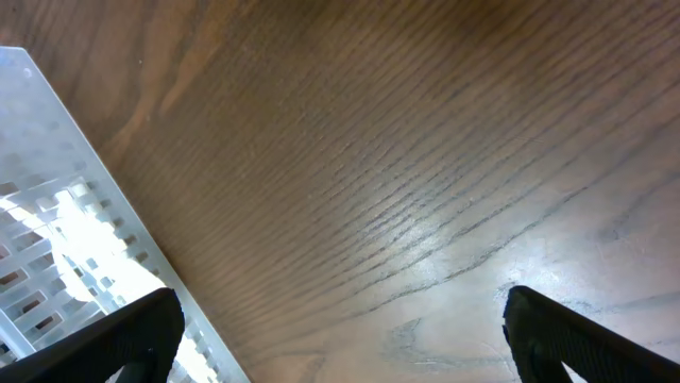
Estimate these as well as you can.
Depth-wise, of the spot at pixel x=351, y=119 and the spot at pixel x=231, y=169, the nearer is the spot at pixel x=351, y=119.
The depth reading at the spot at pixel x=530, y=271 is 164 mm.
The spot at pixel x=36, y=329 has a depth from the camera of 170 mm.
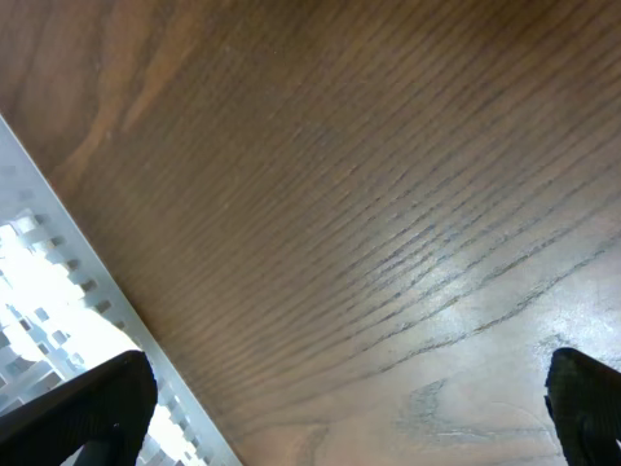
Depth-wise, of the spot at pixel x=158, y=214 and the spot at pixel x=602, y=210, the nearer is the spot at pixel x=602, y=210.
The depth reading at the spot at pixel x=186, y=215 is 206 mm.
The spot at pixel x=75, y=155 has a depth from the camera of 217 mm.
